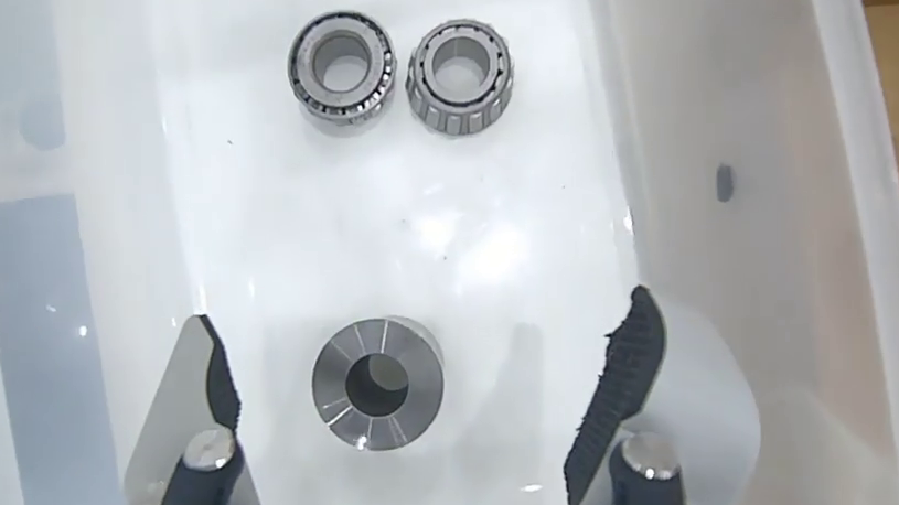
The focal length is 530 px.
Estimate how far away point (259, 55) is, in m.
0.199
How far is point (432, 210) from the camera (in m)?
0.195
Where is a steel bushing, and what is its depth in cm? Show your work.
Location: (460, 66)
Endpoints: (459, 20), (459, 135)
Span in pixels = 135 − 20 = 115 px
Actual span ≈ 3.9 cm
Depth = focal length × actual span ÷ span in pixels = 530 × 3.9 ÷ 115 = 18.0 cm
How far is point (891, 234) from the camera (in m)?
0.093
